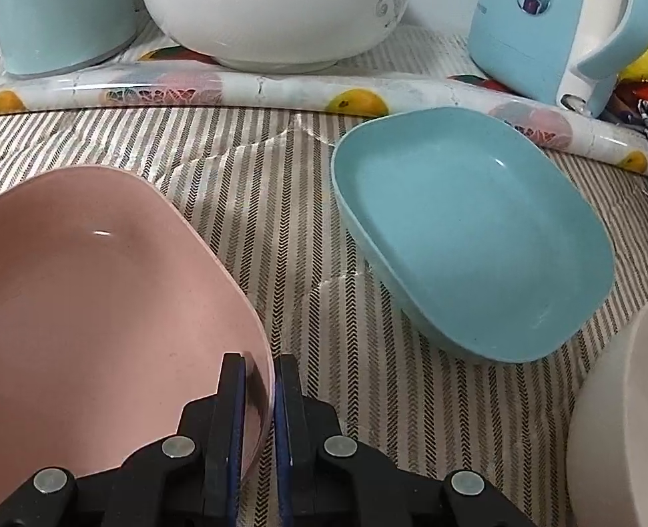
The camera sees the point at (164,403) at a depth of five inches.
The difference in camera distance, the point at (539,121) minus the point at (95,217), is three inches.
The point at (372,3) sits eight inches from the camera.
Looking through the camera, the point at (394,287) is about six inches away.
The point at (139,136) is at a depth of nine inches.
